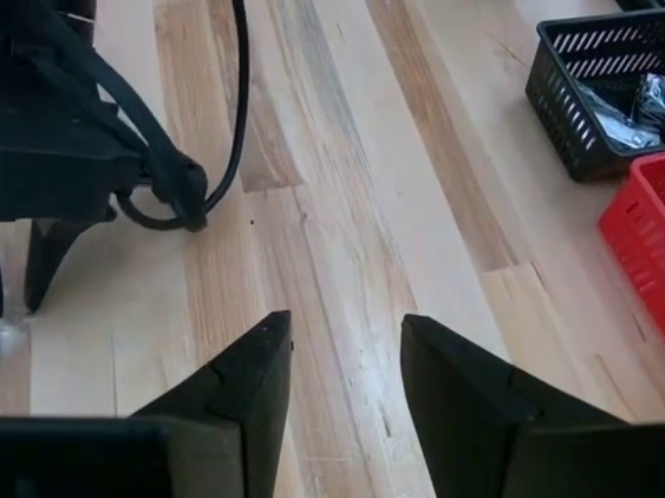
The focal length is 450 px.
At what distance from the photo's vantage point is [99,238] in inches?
10.53

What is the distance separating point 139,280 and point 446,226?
7.68 inches

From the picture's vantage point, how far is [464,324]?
0.272m

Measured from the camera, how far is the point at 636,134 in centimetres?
33.5

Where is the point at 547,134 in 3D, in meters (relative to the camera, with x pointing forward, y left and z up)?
(0.342, -0.158, 0.084)

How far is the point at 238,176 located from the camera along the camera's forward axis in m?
0.298

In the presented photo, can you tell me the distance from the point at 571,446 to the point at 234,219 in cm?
25.3

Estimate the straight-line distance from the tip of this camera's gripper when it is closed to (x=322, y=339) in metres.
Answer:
0.152

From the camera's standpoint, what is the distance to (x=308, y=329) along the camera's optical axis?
0.259m

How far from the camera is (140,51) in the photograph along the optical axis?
33.6 cm

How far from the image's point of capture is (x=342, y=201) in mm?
299

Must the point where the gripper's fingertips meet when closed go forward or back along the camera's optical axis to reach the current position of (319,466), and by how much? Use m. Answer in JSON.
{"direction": "forward", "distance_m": 0.120}

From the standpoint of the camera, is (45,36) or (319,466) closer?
(45,36)

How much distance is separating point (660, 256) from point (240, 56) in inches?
11.96

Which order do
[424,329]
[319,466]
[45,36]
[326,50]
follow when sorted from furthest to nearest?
[326,50]
[319,466]
[45,36]
[424,329]

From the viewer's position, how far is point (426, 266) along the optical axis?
28.5cm

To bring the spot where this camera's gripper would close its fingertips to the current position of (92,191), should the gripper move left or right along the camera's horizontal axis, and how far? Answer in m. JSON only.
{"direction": "left", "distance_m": 0.097}

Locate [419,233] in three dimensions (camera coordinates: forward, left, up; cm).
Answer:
(29.5, -5.5, 1.0)

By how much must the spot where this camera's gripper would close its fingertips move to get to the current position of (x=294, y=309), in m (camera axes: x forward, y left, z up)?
(0.154, 0.026, -0.016)

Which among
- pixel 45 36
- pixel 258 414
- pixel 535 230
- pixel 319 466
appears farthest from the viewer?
pixel 535 230

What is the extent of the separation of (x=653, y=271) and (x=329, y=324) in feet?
0.625

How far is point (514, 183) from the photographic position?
320mm

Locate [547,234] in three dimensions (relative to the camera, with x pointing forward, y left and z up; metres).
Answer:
(0.305, -0.141, 0.010)

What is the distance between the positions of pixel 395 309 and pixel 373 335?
0.070 ft

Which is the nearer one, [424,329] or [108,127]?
[424,329]

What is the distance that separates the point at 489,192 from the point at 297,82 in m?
0.161

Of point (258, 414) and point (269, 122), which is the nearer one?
point (258, 414)
